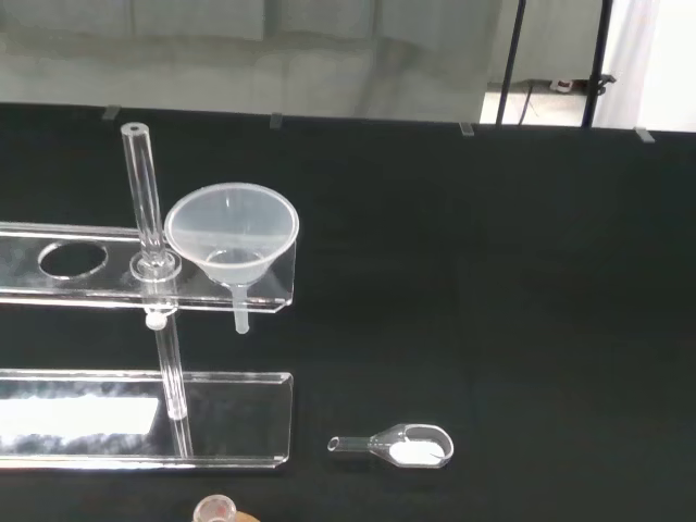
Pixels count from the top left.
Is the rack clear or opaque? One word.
Clear

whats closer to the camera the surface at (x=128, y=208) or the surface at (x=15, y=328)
surface at (x=15, y=328)

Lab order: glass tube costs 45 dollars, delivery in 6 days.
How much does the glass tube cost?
The glass tube costs 45 dollars.

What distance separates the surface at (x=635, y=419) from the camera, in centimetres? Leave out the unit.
62.0

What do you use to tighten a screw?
A screwdriver

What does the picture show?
A clear rack holds a plastic funnel and a glass tube, with a small glass scoop-shaped vessel lying nearby on a black surface.

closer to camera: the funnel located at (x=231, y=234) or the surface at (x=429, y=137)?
funnel located at (x=231, y=234)

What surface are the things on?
They are on a black tabletop.

